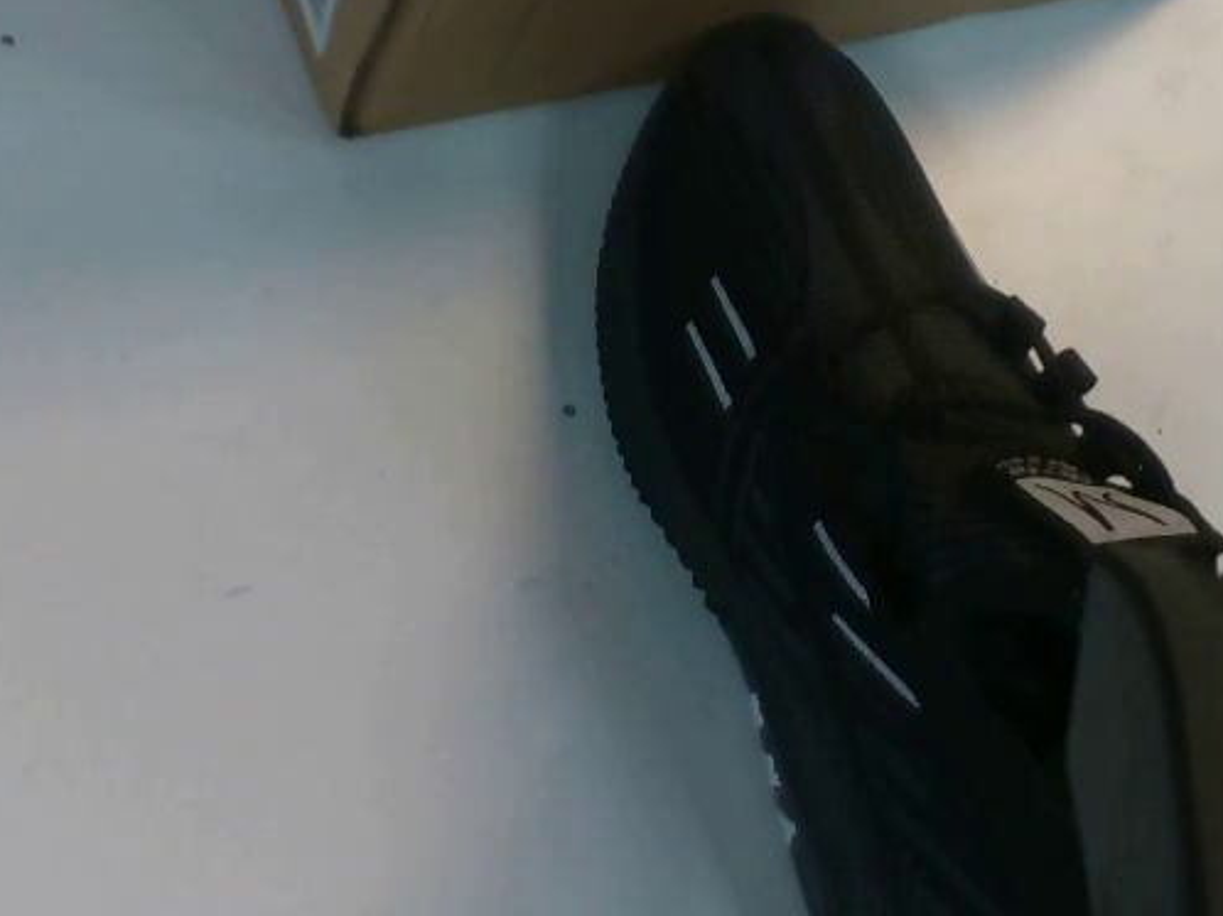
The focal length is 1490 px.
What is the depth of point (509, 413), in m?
0.379
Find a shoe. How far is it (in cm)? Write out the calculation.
Position in the image: (860, 443)
Endpoints: (684, 560), (1081, 397)
Size in the image = sqrt((1081 - 684)**2 + (560 - 397)**2) = 429 px
Actual size ~ 10.2 cm
Depth = focal length * actual size / size in the image = 1490 * 10.2 / 429 = 35.4 cm
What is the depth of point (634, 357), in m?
0.372
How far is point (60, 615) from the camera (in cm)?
32.9
